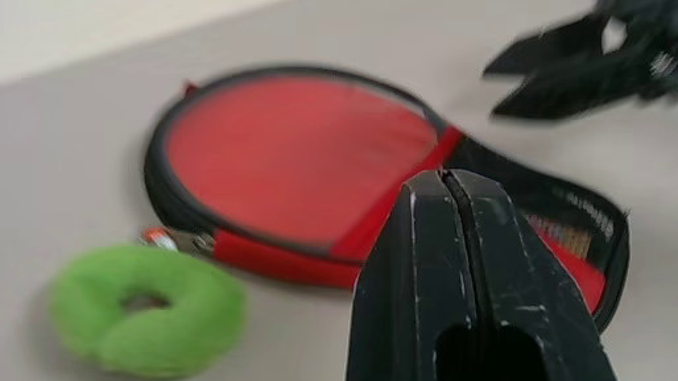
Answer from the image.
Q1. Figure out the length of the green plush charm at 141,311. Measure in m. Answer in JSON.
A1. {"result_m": 0.079}

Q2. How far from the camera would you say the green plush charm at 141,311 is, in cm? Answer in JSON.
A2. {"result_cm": 21.8}

